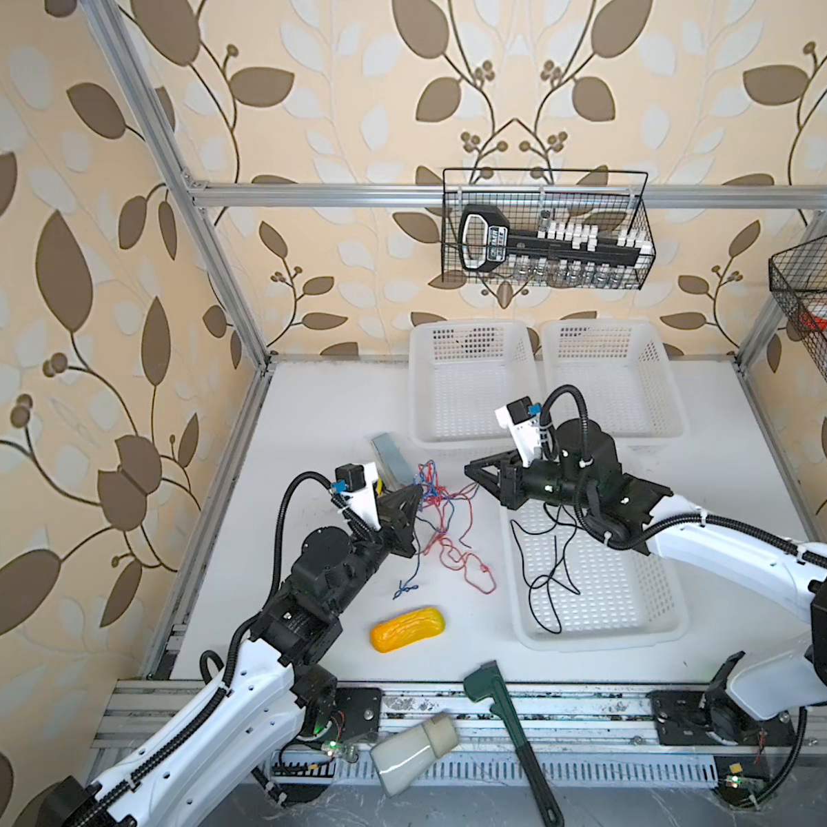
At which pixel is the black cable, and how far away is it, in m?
(561, 630), 0.815 m
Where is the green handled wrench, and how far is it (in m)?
(484, 681), 0.775 m
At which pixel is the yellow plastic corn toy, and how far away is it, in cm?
(391, 633), 79.4 cm
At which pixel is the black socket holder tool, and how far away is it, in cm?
(487, 244), 85.8 cm
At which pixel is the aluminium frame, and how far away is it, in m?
(413, 719), 0.760 m
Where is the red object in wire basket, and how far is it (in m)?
(823, 323), 0.820 m
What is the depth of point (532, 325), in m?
1.18
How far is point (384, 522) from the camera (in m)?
0.67
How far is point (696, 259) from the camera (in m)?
1.05
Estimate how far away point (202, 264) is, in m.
1.03
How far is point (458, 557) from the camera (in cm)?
85.9
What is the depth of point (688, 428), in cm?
96.6
